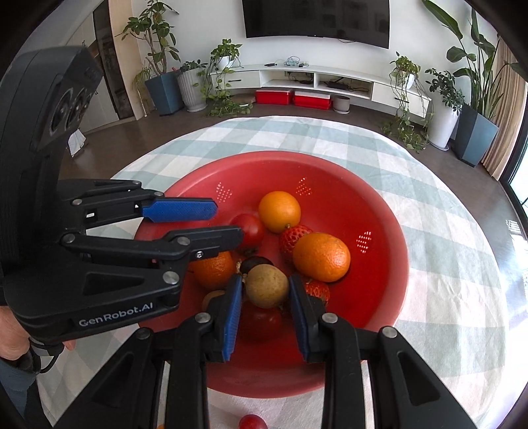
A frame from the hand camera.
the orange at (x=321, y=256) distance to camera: 11.9 cm.
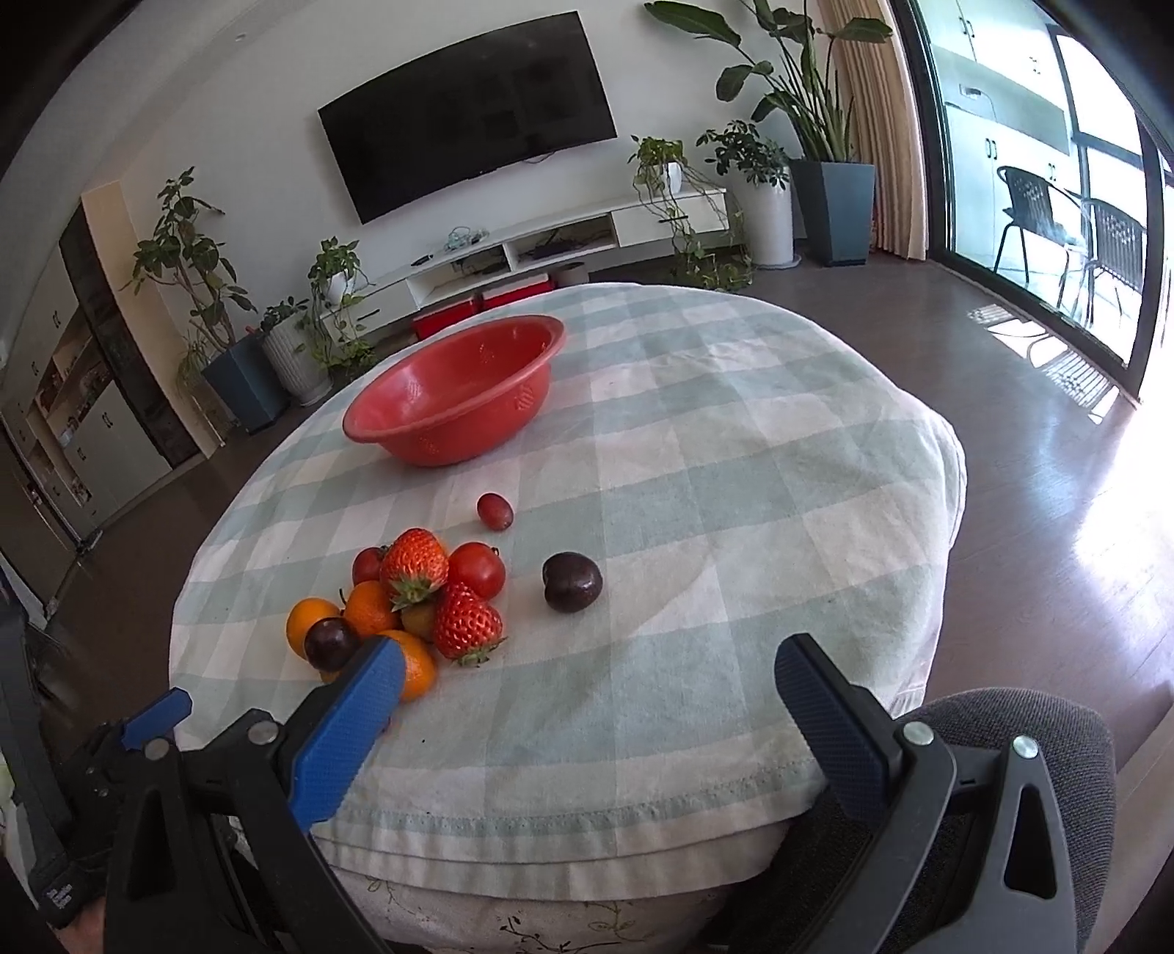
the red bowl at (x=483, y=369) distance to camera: 41.8 cm.
